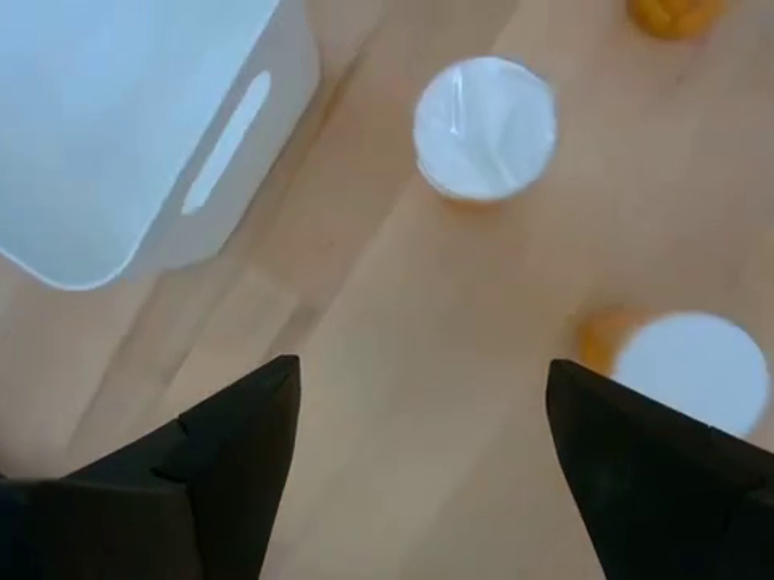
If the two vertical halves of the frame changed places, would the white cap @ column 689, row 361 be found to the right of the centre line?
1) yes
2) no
2
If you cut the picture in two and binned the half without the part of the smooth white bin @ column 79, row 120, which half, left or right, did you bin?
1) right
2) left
1
